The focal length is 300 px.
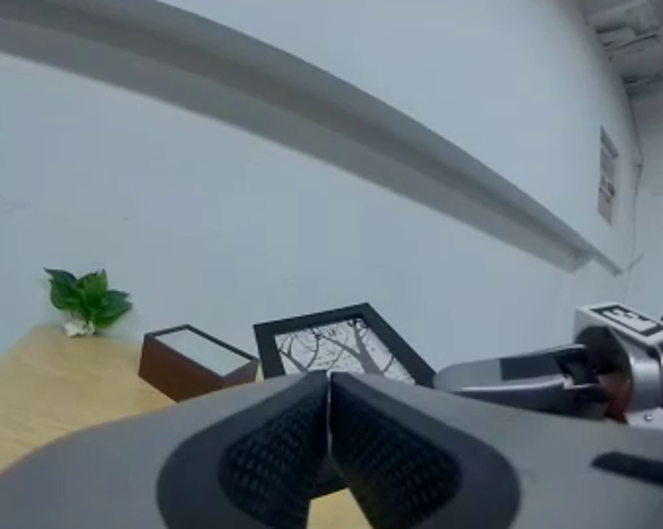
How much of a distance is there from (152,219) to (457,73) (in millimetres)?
1013

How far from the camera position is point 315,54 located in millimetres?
602

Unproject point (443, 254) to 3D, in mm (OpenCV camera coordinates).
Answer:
(420, -32, 1076)

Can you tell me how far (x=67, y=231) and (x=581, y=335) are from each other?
0.93 m

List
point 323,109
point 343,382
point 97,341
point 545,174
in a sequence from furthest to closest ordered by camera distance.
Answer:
point 545,174
point 323,109
point 97,341
point 343,382

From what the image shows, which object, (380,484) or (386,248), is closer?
(380,484)

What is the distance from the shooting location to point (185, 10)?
46.2cm

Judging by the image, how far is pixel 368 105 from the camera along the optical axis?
730mm

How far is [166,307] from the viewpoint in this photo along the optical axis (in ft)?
2.33

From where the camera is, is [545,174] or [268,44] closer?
[268,44]

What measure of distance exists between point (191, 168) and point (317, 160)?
13.72 inches

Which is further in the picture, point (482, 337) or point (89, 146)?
point (482, 337)

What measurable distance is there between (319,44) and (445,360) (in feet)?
3.94

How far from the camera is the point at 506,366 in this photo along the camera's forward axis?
0.552ft

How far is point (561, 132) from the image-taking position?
45.23 inches

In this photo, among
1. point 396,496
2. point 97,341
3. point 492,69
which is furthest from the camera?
point 492,69

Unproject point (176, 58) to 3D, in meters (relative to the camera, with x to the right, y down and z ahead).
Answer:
(-0.410, -0.529, 0.607)

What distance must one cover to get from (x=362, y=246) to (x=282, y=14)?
2.246ft

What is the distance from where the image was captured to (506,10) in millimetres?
911

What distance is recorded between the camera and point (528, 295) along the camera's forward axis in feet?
4.56

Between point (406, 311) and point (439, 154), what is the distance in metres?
0.56

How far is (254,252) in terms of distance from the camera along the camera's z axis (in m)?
0.79

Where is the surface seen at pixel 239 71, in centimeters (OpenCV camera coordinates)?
(-25.3, -51.8, 68.0)
